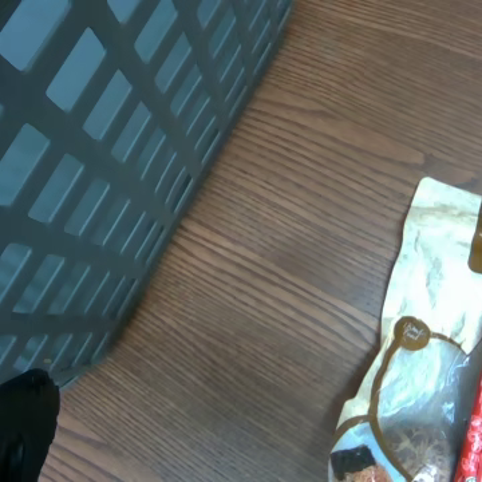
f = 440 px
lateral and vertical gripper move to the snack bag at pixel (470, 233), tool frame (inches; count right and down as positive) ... 5.0, 2.0
